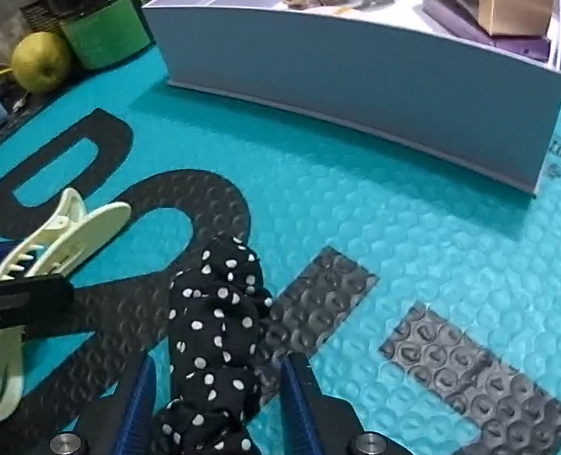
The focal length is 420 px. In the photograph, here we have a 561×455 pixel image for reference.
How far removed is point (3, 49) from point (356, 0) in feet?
1.103

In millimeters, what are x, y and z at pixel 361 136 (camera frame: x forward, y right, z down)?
(191, 39, -43)

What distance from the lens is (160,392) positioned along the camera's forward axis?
0.421ft

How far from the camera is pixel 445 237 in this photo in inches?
5.86

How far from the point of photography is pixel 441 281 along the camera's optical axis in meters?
0.138

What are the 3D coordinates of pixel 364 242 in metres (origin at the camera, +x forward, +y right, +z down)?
(0.154, 0.031, 0.005)

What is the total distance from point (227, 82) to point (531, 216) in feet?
0.555

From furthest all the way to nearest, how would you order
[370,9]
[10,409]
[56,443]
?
1. [370,9]
2. [10,409]
3. [56,443]

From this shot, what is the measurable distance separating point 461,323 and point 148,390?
10.0 cm

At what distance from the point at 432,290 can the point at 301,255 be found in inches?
1.97

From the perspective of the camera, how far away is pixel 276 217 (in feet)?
0.553

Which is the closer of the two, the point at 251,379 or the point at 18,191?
the point at 251,379

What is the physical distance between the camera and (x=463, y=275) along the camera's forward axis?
13.8 cm

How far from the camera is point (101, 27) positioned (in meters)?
0.268

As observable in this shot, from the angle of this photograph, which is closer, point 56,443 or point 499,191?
point 56,443

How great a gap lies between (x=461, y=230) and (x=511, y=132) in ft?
0.146

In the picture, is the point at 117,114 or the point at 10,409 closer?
the point at 10,409

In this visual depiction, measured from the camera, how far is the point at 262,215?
17.1 cm

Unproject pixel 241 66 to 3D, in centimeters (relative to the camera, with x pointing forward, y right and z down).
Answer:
(20.7, -1.8, -8.5)

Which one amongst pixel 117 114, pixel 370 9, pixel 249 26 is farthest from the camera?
pixel 370 9

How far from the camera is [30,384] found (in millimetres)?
135

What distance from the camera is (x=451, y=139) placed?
0.165 m

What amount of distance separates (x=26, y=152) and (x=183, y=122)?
4.78 inches
